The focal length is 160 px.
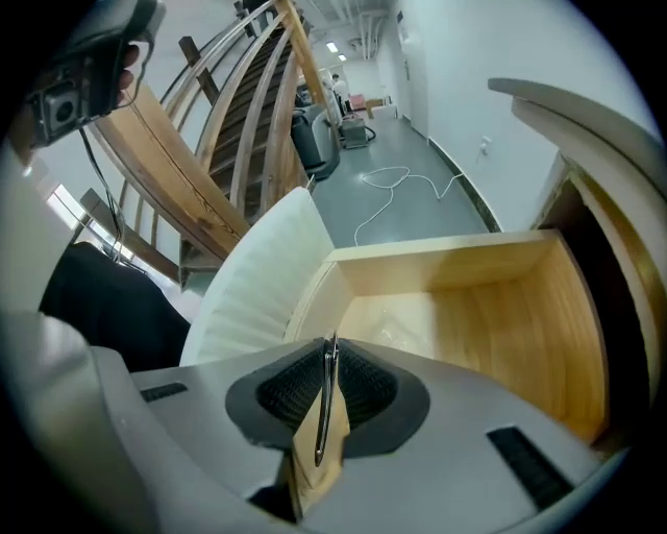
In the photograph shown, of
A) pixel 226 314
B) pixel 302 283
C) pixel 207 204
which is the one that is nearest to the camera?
pixel 226 314

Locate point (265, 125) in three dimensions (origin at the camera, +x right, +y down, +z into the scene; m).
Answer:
(-0.524, -1.070, 0.906)

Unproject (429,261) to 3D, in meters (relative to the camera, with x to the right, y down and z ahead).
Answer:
(0.099, -0.005, 0.147)

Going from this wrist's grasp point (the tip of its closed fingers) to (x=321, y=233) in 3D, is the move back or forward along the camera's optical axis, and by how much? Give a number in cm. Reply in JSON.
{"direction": "forward", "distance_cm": 4.2}

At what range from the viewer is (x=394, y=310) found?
0.658 ft

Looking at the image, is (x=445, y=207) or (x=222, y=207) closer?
(x=222, y=207)

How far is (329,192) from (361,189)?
0.298m

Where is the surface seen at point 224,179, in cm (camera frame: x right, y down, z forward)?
(-88.8, -69.8, 103.2)

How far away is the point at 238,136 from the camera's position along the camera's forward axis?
38.63 inches

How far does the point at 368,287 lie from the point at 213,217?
52.9cm

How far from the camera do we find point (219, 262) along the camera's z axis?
532mm

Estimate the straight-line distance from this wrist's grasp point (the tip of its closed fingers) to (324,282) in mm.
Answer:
60

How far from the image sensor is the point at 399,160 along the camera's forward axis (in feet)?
4.813

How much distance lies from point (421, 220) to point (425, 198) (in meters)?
0.257

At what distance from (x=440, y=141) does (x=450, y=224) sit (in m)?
1.231

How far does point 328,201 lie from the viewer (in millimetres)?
1330

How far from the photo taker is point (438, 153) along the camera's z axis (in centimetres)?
137.1

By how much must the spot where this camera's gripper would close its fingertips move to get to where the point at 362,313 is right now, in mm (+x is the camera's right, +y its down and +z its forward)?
(46, 13, 104)

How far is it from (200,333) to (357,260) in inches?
5.53

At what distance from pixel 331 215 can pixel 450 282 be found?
114.1 centimetres

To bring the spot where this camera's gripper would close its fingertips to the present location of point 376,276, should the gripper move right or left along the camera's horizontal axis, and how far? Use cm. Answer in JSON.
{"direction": "right", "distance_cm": 5.7}

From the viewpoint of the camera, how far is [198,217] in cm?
37.9

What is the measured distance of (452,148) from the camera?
105.1 centimetres

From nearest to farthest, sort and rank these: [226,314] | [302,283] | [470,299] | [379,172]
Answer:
[226,314] < [302,283] < [470,299] < [379,172]

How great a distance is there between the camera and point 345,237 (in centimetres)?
106.2

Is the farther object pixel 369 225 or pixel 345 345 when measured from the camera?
pixel 369 225
